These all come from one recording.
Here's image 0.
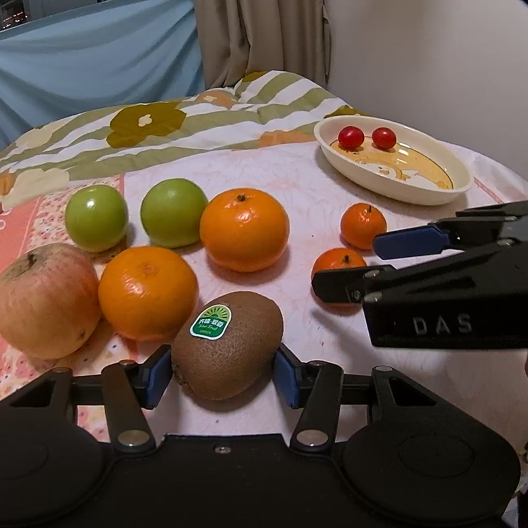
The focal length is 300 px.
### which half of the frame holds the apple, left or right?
left

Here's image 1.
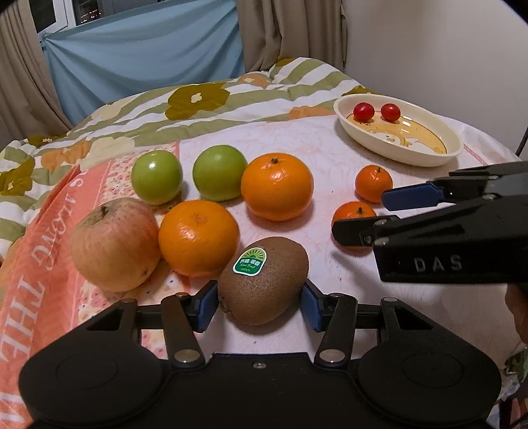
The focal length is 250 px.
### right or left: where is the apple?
left

